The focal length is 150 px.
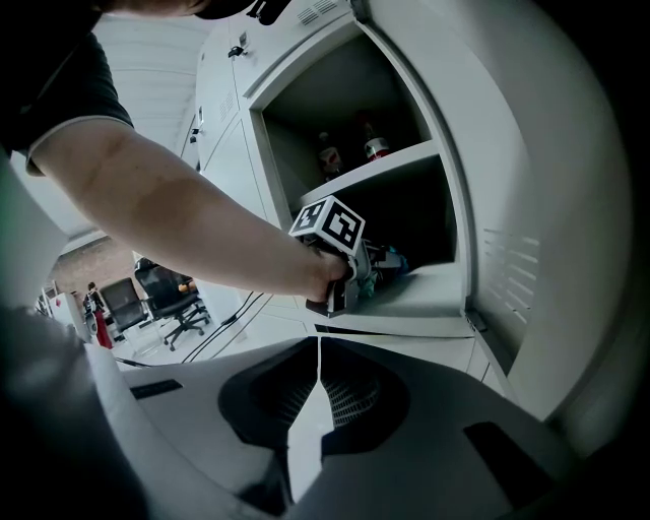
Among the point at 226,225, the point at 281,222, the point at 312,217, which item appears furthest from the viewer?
the point at 281,222

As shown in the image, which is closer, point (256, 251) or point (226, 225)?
point (226, 225)

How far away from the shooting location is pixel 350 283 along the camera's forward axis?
212 mm

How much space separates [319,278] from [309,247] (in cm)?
4.3

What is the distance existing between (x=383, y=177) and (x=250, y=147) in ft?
0.81

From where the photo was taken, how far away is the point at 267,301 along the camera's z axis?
0.36 meters

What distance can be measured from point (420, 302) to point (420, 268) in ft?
0.46

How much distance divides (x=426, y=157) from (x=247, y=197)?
1.022 feet

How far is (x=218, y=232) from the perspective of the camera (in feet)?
0.39

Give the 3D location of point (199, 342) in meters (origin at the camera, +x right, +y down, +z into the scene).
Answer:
(-1.301, 0.852, 1.245)

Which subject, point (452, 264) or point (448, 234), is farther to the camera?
point (448, 234)

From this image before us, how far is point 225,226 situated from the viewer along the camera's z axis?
12.2 cm

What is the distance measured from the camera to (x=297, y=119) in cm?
31.1

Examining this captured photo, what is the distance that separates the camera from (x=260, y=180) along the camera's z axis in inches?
9.65

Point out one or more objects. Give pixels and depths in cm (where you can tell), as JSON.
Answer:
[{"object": "shelf", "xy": [431, 295], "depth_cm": 20.5}, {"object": "locker door", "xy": [569, 255]}, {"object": "umbrella", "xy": [400, 264], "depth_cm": 27.7}]

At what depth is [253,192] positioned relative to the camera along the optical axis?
10.44 inches

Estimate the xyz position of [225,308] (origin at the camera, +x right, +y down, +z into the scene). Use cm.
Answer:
(-89.7, 42.8, 124.8)

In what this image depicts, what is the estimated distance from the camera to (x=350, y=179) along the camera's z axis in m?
0.21
